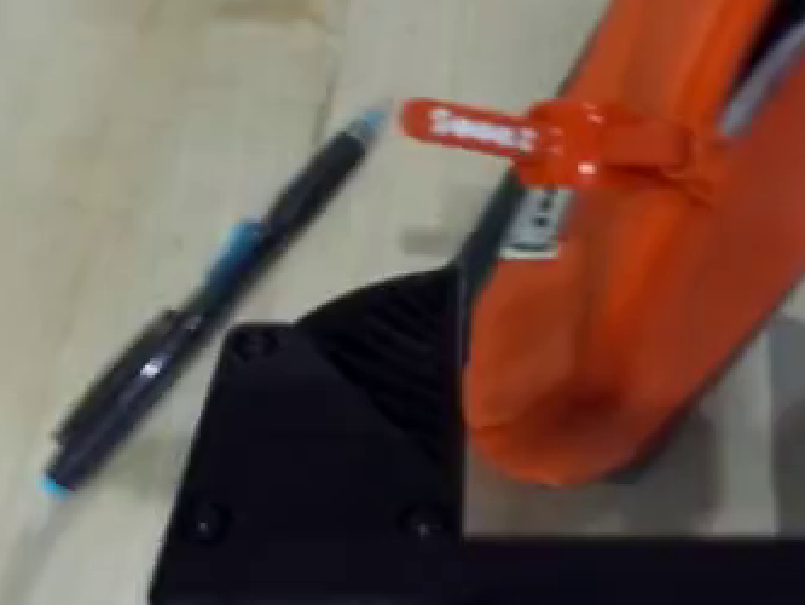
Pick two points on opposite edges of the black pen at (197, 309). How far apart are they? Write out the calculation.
Real size ~ 14.3 cm
Opposite edges: (43, 486), (373, 109)
Size in pixels = sqrt((373 - 43)**2 + (486 - 109)**2) = 501 px
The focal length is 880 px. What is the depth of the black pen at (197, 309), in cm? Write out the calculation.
Depth = focal length * real size / size in pixels = 880 * 14.3 / 501 = 25.1 cm
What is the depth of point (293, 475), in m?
0.114
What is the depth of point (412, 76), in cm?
28.9
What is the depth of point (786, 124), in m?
0.191
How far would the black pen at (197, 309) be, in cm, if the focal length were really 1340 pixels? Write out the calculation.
Depth = focal length * real size / size in pixels = 1340 * 14.3 / 501 = 38.2 cm
